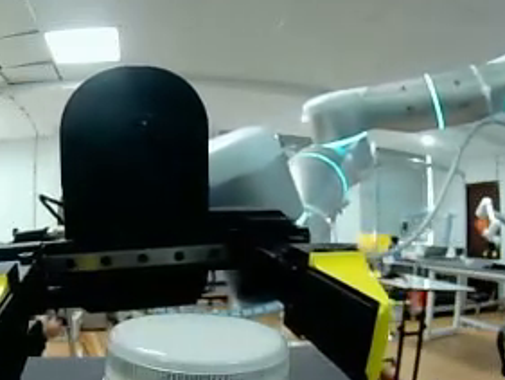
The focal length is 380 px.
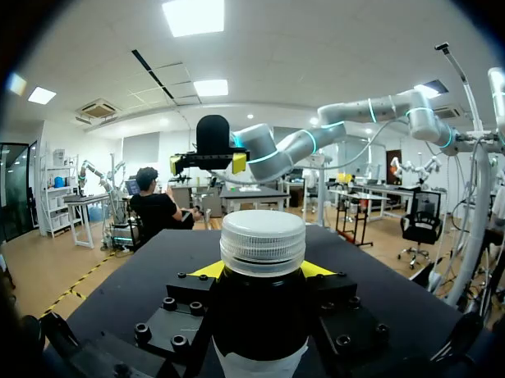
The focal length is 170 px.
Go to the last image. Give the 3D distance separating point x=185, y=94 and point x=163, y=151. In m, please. The real-world distance between point x=185, y=94 and point x=163, y=151 is approximately 2.26 m.
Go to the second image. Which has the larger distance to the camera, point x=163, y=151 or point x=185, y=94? Between point x=163, y=151 and point x=185, y=94, the object deeper in the scene is point x=163, y=151.
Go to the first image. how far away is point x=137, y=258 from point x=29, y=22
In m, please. distance from point x=29, y=22 to point x=137, y=258 is roughly 2.96 m
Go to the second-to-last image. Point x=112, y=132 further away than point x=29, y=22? Nope.
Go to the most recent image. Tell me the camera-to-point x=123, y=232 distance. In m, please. In camera coordinates, point x=123, y=232 has a depth of 2.04 m.
